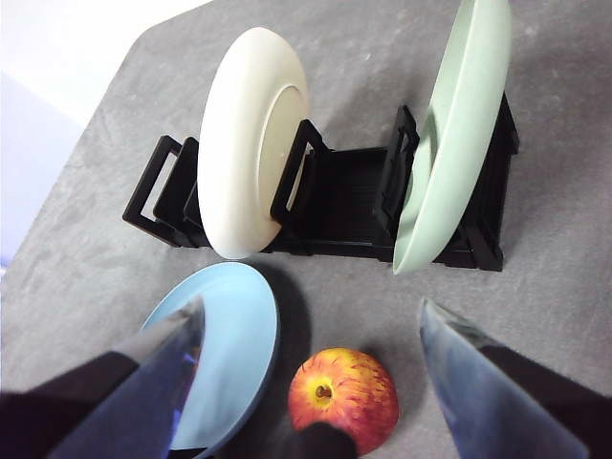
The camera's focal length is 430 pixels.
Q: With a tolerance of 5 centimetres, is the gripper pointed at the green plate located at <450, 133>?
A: no
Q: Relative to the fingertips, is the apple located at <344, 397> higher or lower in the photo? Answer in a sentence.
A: In the photo, the apple located at <344, 397> appears lower than the fingertips.
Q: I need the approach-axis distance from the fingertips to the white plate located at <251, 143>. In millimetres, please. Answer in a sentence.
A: Along the gripper's pointing direction, the white plate located at <251, 143> lies ahead of the fingertips by 195 millimetres.
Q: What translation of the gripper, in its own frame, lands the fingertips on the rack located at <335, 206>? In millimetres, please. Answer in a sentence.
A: In the end effector's own frame, reaching the rack located at <335, 206> takes a move of 23 millimetres to the right, 66 millimetres down and 303 millimetres forward.
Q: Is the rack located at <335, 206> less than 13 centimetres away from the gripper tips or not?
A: no
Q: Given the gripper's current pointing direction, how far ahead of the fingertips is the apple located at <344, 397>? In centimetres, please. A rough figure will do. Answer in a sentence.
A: The approach depth from the fingertips to the apple located at <344, 397> is about 10 centimetres.
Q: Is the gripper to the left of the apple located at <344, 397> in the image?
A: yes
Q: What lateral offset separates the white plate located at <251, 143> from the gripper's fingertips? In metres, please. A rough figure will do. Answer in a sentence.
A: Laterally, the white plate located at <251, 143> lies away from the gripper tips by 0.04 metres to the left.
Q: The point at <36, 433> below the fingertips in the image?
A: Yes.
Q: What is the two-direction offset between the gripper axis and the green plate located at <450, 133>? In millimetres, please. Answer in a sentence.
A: The sideways and vertical offset from the gripper's axis to the green plate located at <450, 133> is 65 millimetres to the right and 40 millimetres up.
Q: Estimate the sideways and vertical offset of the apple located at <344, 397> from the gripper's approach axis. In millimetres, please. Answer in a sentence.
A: To line the gripper up with the apple located at <344, 397> in its own frame, it should move 20 millimetres to the right and 129 millimetres down.
